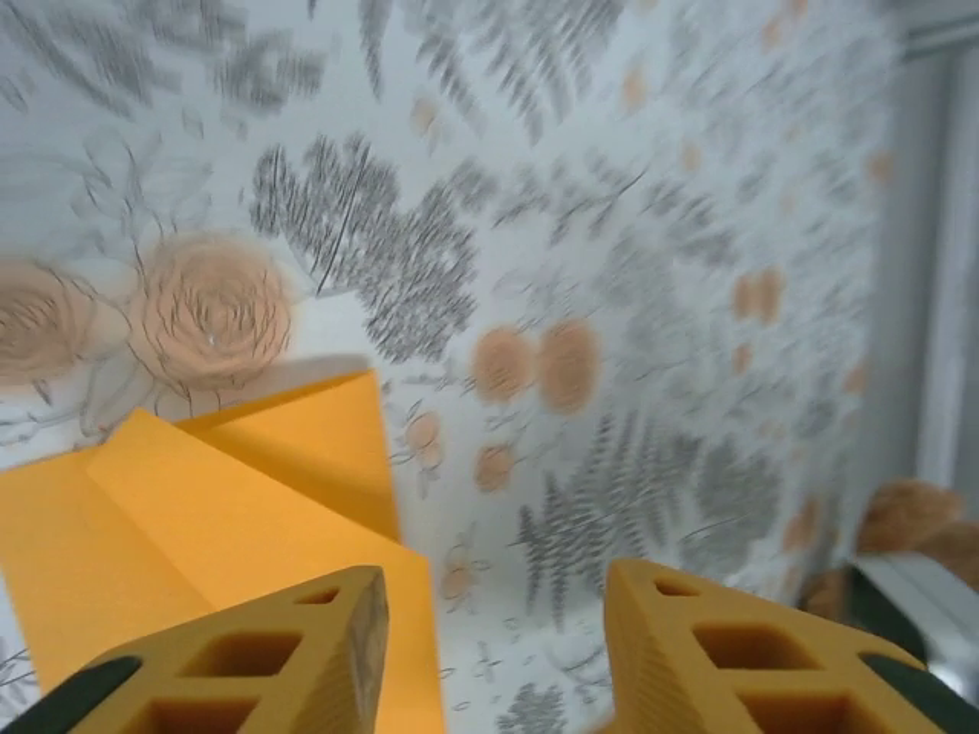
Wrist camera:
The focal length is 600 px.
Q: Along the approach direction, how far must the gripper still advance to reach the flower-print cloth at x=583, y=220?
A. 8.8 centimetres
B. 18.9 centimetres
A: B
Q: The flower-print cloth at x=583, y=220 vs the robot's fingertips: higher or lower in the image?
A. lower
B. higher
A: B
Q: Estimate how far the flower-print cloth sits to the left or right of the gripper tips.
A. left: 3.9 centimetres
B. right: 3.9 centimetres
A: B
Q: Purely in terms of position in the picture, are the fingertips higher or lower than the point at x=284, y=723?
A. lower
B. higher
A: B
